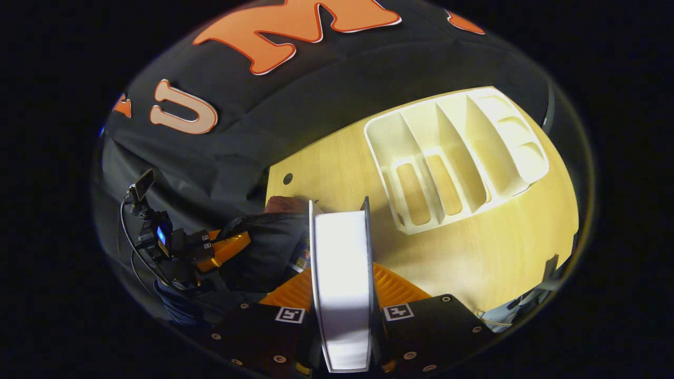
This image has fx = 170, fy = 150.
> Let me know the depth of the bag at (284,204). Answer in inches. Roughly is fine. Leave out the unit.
18
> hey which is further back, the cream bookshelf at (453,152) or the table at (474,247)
cream bookshelf
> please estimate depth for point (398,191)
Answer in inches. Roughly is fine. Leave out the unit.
16
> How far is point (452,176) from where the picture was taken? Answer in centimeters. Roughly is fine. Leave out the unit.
35
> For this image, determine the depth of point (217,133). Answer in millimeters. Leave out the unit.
452
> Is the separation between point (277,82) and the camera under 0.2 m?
Nope.
